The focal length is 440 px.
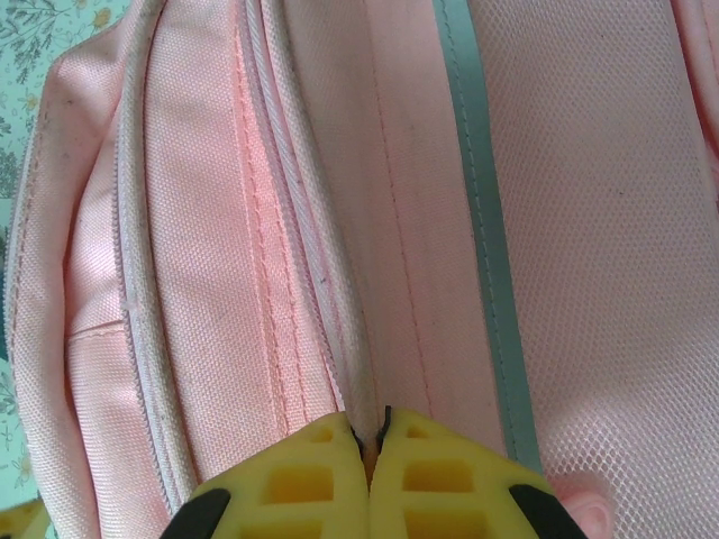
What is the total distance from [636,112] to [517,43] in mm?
37

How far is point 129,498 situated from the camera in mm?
119

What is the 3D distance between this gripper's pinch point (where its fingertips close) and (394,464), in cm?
2.5

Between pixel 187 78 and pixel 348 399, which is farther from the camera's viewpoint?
pixel 187 78

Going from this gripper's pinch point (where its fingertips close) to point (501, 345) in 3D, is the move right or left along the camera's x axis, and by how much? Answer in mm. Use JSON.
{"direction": "right", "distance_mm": 34}

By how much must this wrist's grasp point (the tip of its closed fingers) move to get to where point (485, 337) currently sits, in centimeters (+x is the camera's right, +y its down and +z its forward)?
(3.0, -1.8, 1.7)

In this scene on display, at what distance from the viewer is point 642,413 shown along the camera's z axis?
0.108 meters

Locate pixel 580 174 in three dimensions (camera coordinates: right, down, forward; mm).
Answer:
(56, -24, 113)

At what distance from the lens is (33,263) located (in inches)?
4.97

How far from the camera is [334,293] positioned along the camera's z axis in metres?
0.083

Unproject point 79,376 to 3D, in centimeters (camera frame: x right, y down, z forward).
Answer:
(-8.3, 3.2, 12.7)

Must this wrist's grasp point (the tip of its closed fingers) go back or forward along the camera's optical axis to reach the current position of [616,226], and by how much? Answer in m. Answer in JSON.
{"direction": "forward", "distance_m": 0.019}

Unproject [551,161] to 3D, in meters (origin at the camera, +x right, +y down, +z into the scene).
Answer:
(0.048, -0.028, 0.112)

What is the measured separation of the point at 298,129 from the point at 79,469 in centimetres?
11.5

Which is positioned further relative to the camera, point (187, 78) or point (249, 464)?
point (187, 78)

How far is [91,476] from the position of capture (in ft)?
0.405

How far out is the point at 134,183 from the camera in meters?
0.109

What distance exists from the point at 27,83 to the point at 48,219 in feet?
1.346

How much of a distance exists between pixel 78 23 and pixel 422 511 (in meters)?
0.524

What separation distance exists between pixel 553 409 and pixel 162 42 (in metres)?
0.141

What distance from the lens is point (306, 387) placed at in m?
0.103

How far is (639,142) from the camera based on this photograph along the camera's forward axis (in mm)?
115

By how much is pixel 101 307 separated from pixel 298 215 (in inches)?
3.11

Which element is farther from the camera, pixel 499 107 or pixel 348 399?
pixel 499 107

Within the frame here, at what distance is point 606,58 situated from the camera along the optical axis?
11.6cm
